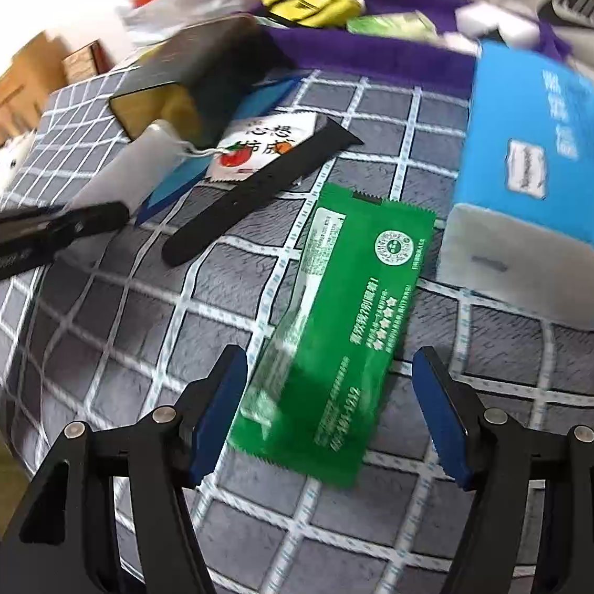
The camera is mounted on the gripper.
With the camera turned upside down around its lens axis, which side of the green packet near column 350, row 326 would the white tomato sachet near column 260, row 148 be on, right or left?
right
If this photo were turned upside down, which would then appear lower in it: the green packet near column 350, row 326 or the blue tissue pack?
the blue tissue pack
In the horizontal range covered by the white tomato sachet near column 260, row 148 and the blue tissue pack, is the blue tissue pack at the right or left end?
right
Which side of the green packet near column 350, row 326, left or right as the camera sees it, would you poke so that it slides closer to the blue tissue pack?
left
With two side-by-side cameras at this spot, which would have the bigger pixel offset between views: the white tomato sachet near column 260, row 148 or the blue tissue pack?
the blue tissue pack
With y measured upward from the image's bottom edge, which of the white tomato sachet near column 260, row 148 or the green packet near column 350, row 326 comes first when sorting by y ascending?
the green packet
